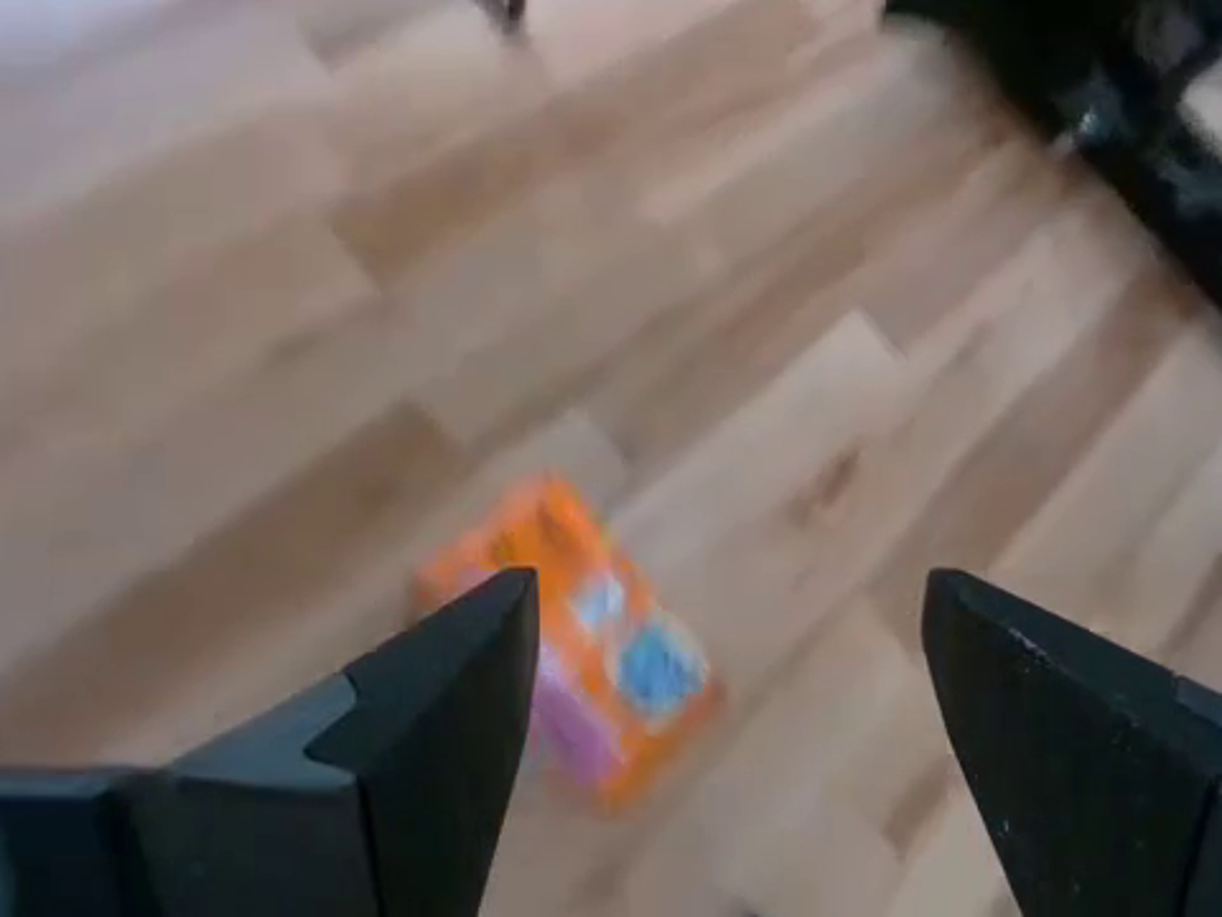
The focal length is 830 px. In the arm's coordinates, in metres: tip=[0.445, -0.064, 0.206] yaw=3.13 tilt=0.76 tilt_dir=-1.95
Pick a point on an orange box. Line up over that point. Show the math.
Orange box: at (630, 689)
Going straight down, the gripper lands at: (584, 678)
Error right in the picture: about 0.011 m
Error up in the picture: about -0.003 m
Picture right, in the arm's axes = (cos(yaw), sin(yaw)) = (cos(3.13), sin(3.13)) = (-1.000, 0.012)
Picture up, in the arm's axes = (-sin(yaw), cos(yaw)) = (-0.012, -1.000)
Move = error right * picture right + error up * picture up = 0.011 * (-1.000, 0.012) + (-0.003) * (-0.012, -1.000) = (-0.011, 0.003) m
New position = tip + move = (0.445, -0.064) + (-0.011, 0.003) = (0.434, -0.061) m
Length of the move = sqrt((-0.011)^2 + 0.003^2) = 0.011 m
Lined up to begin with (within 0.02 m)? 0.011 < 0.02, so yes
